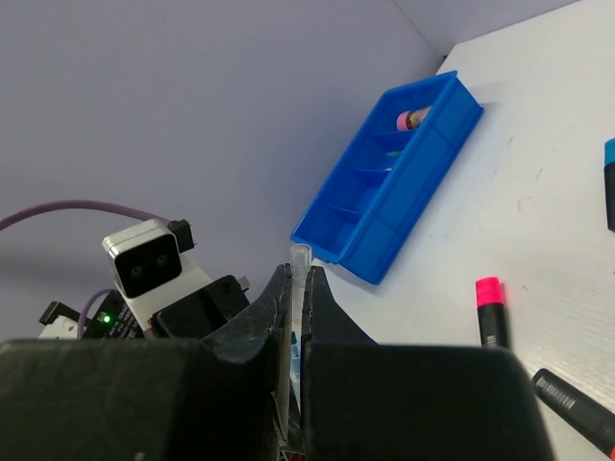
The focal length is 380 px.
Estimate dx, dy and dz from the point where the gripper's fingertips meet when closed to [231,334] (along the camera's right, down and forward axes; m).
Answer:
(-0.013, 0.004, -0.068)

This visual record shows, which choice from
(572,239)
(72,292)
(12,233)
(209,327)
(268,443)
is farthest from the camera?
(72,292)

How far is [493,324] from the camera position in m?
0.37

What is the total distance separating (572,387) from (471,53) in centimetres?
65.4

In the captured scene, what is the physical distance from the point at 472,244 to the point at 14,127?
679mm

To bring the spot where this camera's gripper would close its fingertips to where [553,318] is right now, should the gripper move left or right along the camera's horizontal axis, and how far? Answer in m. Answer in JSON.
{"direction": "right", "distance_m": 0.226}

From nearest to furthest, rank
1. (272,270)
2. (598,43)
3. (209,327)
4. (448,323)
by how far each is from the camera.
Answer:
(209,327) → (448,323) → (598,43) → (272,270)

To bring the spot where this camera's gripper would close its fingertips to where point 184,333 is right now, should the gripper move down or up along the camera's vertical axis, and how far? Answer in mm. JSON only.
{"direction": "down", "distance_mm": 47}

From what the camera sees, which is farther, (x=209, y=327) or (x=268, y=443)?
(x=209, y=327)

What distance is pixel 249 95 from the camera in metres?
0.70

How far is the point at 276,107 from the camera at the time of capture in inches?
28.58

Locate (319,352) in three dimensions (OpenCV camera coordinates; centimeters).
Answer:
(0.0, 1.1, 3.3)

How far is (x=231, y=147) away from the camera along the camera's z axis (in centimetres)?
70.2

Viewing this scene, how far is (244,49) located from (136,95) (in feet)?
0.68

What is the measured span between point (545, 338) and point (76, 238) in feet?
2.21

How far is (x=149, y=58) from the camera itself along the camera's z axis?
0.62m

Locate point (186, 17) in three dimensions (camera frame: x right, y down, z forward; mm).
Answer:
(-220, -358, 636)

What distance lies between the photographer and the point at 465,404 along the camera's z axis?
0.03 metres

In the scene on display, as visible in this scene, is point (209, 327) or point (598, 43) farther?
point (598, 43)

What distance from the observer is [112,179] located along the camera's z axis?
2.065ft

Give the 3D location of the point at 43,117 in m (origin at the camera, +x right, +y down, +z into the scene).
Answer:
(-0.421, -0.170, 0.576)

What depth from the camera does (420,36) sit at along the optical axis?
0.83m

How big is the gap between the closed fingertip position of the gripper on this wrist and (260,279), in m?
0.63

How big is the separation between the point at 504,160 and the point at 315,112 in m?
0.39

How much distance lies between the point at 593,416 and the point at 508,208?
246 millimetres

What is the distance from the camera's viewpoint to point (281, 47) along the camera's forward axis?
71.2 centimetres

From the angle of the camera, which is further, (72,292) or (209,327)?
(72,292)
